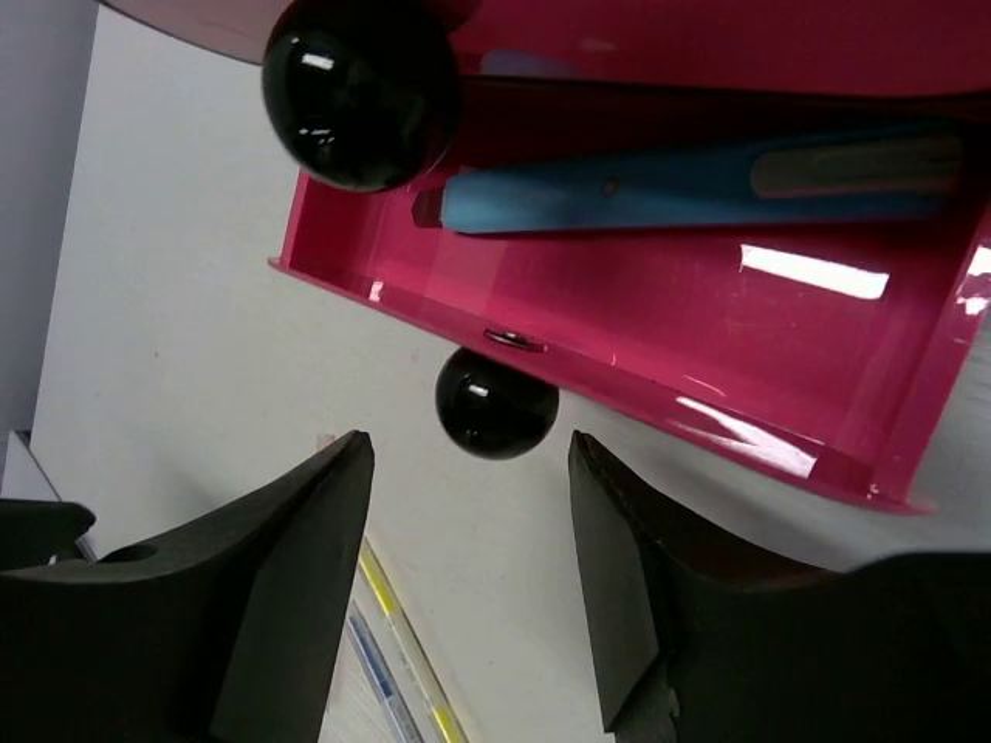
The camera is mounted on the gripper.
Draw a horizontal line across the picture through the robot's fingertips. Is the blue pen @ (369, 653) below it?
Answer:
yes
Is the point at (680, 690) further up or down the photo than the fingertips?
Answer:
down
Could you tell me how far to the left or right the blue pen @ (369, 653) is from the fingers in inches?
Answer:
2.3 in to the left
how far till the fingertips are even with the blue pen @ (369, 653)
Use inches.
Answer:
about 0.2 in
